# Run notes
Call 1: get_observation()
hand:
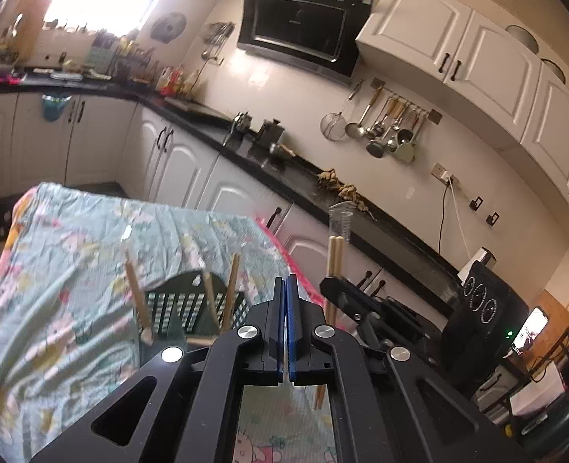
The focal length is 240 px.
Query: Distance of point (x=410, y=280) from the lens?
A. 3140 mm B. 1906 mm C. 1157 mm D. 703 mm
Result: D
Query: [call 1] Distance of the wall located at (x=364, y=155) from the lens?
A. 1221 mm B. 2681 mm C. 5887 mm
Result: A
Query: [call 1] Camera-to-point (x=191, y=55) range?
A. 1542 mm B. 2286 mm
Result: A
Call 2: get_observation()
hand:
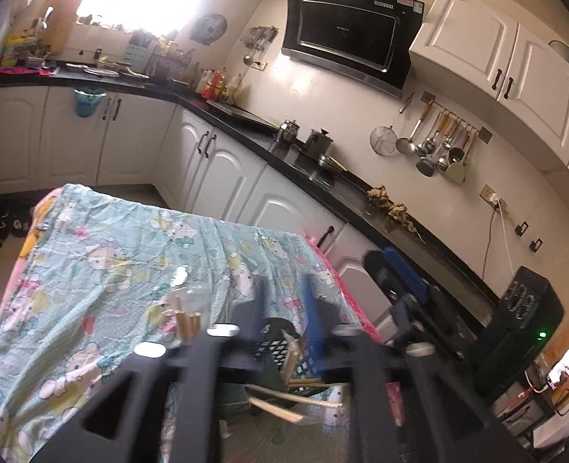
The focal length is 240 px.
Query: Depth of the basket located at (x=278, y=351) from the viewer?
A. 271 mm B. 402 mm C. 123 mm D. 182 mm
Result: A
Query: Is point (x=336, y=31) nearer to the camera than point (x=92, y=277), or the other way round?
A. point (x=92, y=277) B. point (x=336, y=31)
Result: A
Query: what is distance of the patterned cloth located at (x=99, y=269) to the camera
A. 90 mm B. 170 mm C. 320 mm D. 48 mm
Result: C
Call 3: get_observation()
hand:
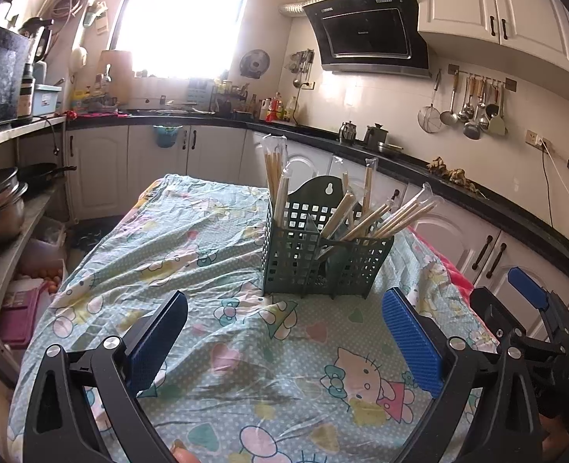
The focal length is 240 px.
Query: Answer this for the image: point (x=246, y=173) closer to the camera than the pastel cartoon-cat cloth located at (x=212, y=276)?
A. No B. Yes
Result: A
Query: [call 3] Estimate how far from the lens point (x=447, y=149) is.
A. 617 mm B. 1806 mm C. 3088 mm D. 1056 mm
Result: D
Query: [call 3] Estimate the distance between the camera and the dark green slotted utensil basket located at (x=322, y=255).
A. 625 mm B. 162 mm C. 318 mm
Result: C
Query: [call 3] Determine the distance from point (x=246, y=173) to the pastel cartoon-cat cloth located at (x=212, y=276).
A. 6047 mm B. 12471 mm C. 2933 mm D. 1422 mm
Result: D
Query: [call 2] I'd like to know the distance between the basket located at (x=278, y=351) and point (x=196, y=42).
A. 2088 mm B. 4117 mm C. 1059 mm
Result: A
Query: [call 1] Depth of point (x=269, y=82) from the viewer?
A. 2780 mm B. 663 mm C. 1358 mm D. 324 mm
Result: C
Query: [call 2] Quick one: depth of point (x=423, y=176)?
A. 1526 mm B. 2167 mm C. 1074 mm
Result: C
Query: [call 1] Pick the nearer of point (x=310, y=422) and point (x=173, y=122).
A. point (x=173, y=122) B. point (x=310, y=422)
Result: B
